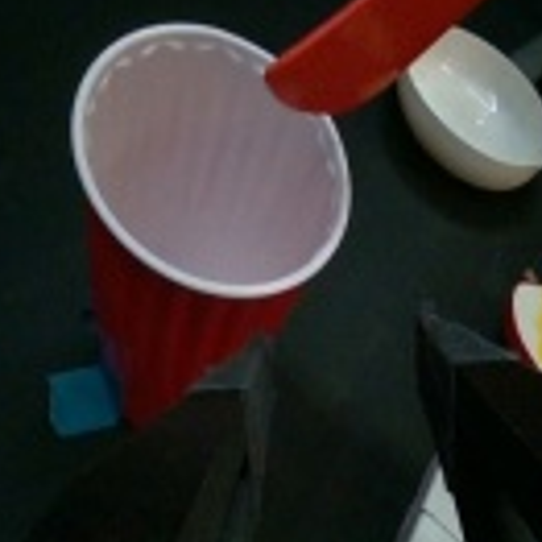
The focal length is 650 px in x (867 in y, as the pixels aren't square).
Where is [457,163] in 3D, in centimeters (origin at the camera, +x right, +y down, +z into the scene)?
(12.9, -5.6, 43.8)

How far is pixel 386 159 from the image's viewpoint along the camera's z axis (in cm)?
45.5

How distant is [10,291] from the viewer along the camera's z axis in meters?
0.312

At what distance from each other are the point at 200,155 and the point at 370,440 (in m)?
0.136

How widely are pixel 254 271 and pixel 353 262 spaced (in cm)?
11.0

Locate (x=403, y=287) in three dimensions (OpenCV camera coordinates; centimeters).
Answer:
(8.1, 0.7, 39.1)

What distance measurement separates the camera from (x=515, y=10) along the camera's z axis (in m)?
0.665

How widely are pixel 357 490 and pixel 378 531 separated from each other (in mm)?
17

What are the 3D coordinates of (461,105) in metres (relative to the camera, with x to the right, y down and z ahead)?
(0.155, -0.101, 0.512)

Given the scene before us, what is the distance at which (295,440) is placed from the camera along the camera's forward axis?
0.315 meters

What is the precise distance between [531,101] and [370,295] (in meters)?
0.228

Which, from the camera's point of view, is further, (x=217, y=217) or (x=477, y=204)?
(x=477, y=204)

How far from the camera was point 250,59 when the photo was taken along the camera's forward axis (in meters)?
0.269

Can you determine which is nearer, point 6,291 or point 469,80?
point 6,291

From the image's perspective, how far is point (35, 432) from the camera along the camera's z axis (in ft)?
0.920

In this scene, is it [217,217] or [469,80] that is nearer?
[217,217]

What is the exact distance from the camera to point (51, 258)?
32.7 cm

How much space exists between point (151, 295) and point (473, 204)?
0.307 m

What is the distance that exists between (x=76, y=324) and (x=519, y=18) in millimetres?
540

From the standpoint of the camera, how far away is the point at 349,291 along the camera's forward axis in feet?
1.235

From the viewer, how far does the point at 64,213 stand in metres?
0.344
